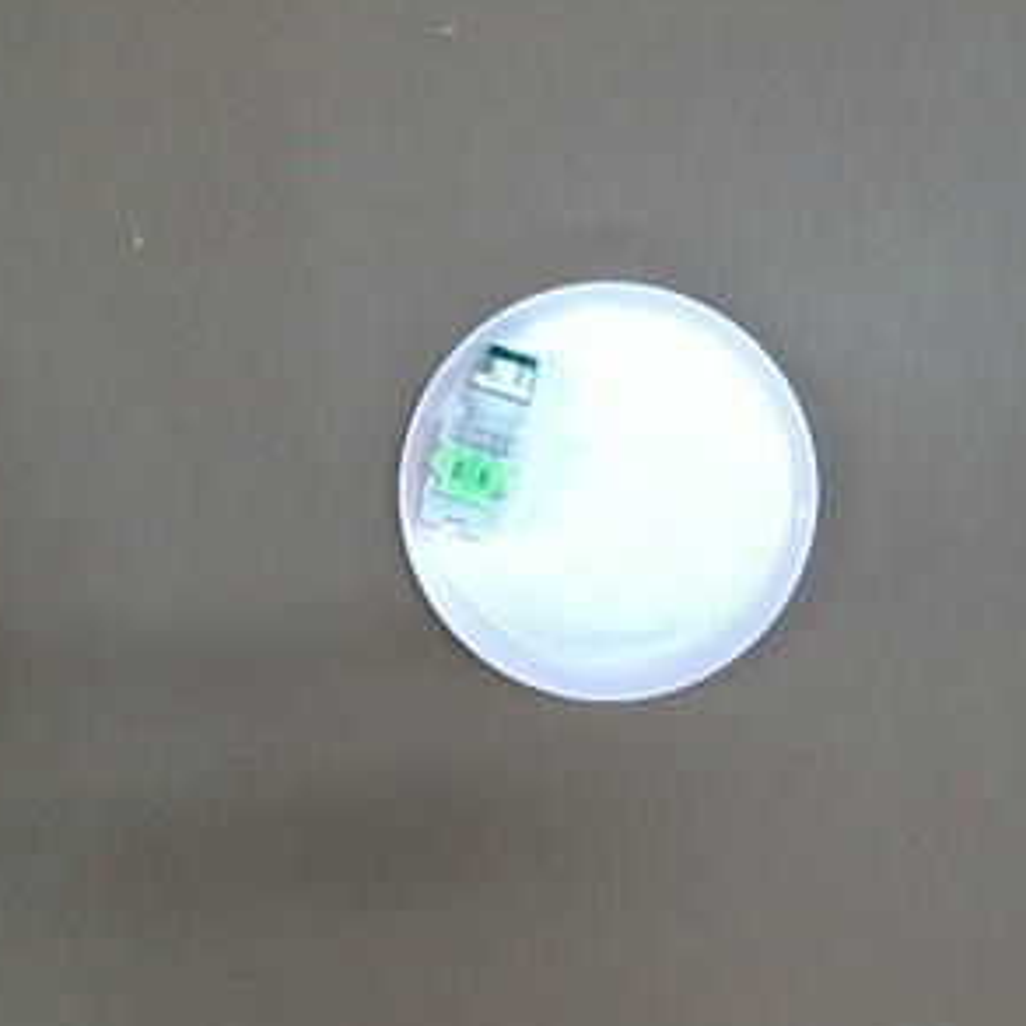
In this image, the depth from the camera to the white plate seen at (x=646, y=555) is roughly 61.4cm.
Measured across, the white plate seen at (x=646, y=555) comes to 18.5cm.
